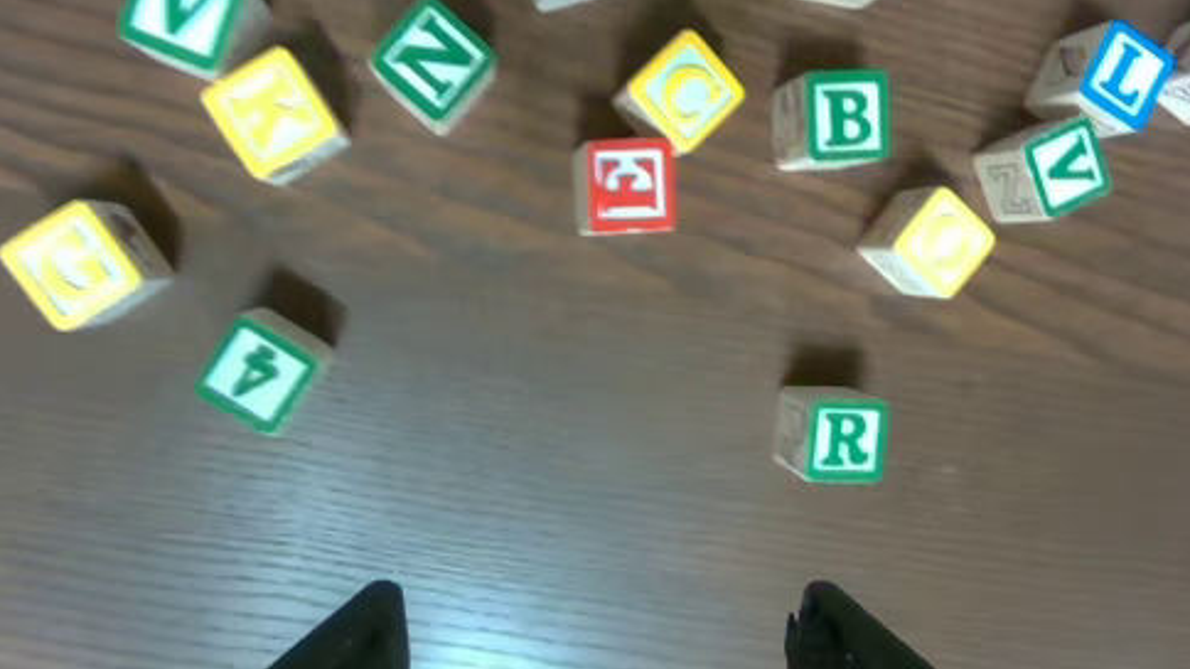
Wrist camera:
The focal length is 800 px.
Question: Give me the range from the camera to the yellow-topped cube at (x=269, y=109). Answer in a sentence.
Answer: The yellow-topped cube at (x=269, y=109) has a depth from the camera of 24.3cm.

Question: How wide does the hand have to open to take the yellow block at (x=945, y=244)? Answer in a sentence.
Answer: The yellow block at (x=945, y=244) has a width of 3.0cm.

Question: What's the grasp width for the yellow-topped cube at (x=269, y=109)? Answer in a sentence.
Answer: The breadth of the yellow-topped cube at (x=269, y=109) is about 3.1cm.

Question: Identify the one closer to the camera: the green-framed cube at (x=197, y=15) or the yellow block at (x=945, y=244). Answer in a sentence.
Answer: Between the green-framed cube at (x=197, y=15) and the yellow block at (x=945, y=244), the lens is nearest to the green-framed cube.

